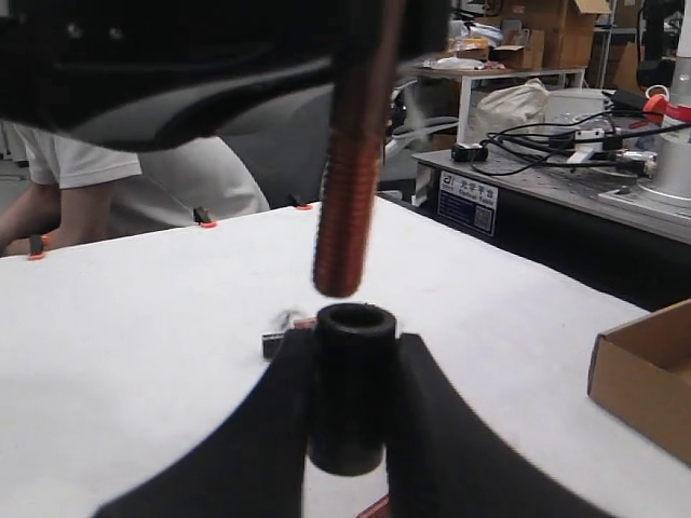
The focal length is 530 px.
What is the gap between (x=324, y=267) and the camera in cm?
11.4

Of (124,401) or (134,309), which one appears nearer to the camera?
(124,401)

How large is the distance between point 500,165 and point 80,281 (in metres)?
0.57

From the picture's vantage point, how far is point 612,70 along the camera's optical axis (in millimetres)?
3683

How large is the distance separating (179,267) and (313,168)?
677 millimetres

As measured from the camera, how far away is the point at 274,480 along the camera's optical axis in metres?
0.07

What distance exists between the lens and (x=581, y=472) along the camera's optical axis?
0.31m

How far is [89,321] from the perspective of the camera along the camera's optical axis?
472mm

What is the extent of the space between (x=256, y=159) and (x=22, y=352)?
829mm

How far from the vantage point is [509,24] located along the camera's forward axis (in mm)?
3535

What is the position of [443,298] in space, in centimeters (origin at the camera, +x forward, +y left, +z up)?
(51.5, -8.9, -6.2)

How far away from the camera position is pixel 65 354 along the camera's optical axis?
1.384 feet

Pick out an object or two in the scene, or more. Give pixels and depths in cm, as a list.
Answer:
- black sleeve (351, 387): 10.3 cm

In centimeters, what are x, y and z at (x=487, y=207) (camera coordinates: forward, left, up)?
(73.4, -18.9, 3.8)

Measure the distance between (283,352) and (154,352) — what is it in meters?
0.36

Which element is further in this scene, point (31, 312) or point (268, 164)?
point (268, 164)

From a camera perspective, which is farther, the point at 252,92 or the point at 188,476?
the point at 252,92

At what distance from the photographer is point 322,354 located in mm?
106
